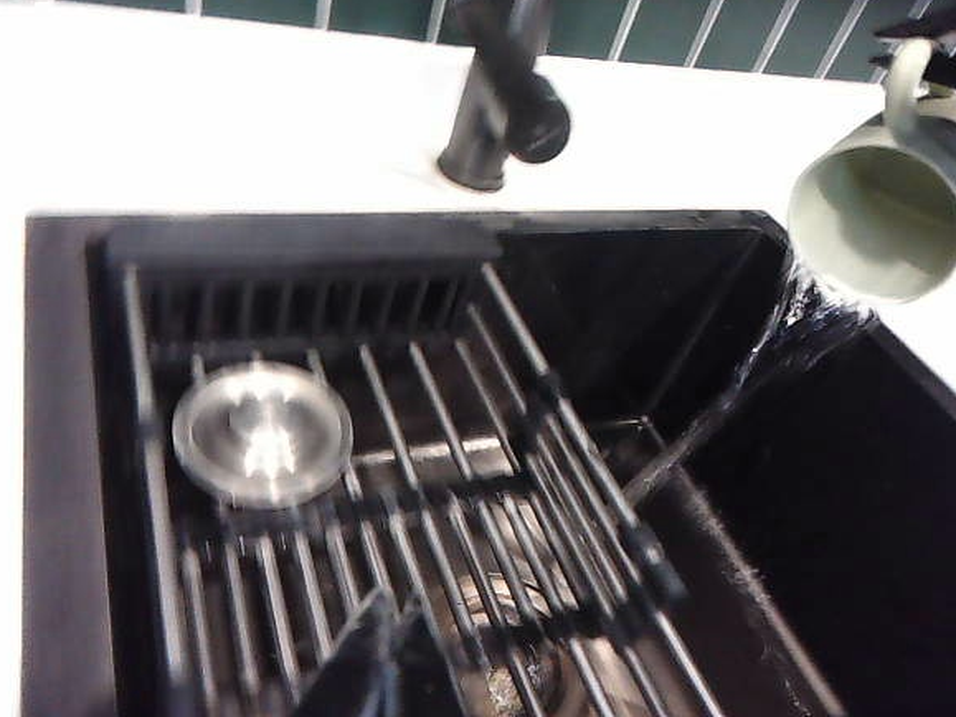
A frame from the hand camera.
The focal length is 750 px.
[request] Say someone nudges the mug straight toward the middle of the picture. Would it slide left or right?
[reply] left
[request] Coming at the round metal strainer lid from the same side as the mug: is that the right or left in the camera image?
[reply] right
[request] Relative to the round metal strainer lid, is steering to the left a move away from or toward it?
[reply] toward
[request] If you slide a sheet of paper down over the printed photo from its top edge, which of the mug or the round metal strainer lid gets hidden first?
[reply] the mug
